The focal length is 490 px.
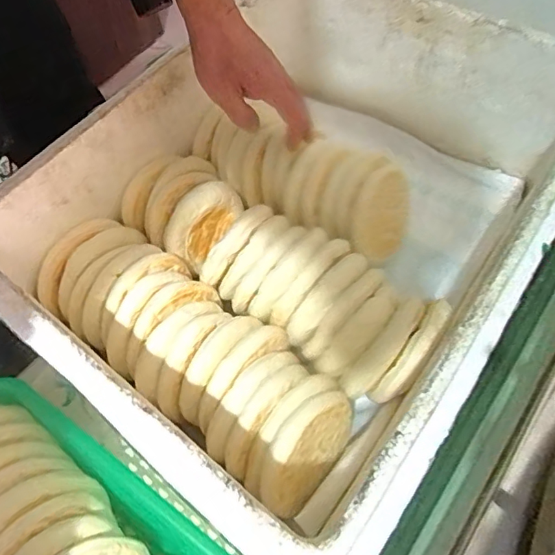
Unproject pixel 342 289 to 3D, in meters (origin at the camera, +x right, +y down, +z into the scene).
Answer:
(0.062, 0.010, 0.474)

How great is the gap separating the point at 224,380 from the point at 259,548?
0.159 metres

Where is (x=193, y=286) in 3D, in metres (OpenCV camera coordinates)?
(-0.086, 0.008, 0.491)

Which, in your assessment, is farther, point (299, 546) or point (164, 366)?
point (164, 366)

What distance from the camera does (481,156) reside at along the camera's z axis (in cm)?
66.5

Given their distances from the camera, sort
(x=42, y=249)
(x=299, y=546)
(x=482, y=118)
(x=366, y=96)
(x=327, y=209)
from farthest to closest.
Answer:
(x=366, y=96) → (x=482, y=118) → (x=327, y=209) → (x=42, y=249) → (x=299, y=546)

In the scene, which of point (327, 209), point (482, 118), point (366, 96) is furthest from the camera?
point (366, 96)

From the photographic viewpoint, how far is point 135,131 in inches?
19.93

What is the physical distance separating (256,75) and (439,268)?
33.2cm

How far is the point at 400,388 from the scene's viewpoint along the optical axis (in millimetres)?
461

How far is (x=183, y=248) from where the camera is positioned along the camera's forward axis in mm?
544

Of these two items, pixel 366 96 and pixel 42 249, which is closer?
pixel 42 249

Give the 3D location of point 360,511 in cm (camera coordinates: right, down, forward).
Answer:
(4.7, 13.4, 30.0)

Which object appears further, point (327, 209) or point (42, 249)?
point (327, 209)

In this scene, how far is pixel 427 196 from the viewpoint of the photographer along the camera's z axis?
2.265 feet

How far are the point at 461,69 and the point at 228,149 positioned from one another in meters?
0.299

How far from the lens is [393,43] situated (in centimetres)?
60.8

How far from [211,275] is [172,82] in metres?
0.215

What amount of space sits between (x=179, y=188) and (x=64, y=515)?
0.333 metres

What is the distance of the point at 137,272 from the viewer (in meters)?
0.487

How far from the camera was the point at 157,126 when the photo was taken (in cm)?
53.8

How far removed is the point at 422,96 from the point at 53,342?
0.553m

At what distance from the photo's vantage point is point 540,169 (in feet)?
2.024
